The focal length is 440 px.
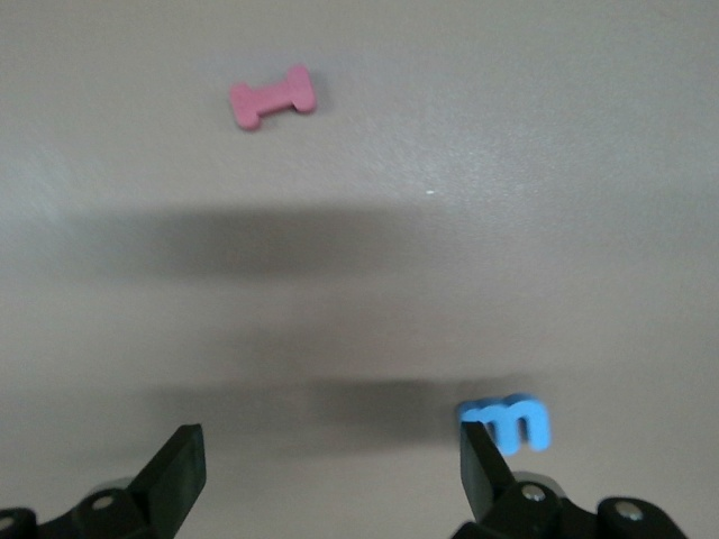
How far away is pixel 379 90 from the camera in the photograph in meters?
0.174

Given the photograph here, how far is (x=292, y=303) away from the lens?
0.187m

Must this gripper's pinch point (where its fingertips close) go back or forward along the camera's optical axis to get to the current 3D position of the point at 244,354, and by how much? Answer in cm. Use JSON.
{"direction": "forward", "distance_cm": 2.6}

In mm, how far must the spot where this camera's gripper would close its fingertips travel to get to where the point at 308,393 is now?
32

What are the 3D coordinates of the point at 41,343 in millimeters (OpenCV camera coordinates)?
(-140, 31, 188)

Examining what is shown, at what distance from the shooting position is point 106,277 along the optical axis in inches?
7.26

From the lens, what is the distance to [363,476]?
19.7cm

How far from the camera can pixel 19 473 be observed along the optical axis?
19.6 centimetres

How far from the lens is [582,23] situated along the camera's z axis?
0.171 m

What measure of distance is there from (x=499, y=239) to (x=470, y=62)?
0.238ft

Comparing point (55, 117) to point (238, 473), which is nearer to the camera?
point (55, 117)

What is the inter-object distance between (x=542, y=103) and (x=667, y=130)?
0.054 meters

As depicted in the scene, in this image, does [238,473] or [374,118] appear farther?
[238,473]

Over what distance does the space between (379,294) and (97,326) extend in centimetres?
12.3

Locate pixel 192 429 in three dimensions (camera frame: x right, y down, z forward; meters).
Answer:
(-0.055, 0.052, 0.141)

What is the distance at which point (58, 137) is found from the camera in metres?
0.176

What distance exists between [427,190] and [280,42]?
8.3 cm

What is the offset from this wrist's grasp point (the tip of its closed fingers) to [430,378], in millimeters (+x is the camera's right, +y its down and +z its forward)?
(41, -12, 27)

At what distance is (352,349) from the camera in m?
0.190

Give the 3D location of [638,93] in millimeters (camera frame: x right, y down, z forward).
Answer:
(112, -72, 175)

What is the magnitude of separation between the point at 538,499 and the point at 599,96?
155mm

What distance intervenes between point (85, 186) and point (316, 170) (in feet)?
0.316

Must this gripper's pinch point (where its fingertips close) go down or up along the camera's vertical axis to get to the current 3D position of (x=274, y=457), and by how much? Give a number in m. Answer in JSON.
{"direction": "down", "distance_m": 0.025}

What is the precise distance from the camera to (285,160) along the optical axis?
0.178m
